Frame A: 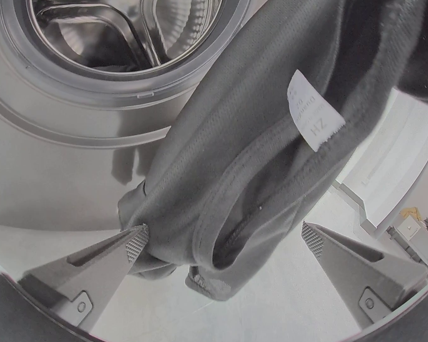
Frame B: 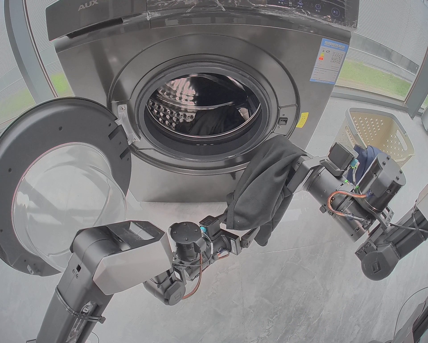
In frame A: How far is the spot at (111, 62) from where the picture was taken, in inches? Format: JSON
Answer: {"estimate_in": 13.1}
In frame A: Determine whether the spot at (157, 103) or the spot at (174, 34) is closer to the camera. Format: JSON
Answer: {"estimate": "spot at (157, 103)"}
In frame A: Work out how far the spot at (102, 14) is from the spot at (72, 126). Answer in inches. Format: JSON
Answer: {"estimate_in": 12.8}
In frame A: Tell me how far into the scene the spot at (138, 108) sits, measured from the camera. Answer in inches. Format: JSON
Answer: {"estimate_in": 7.9}
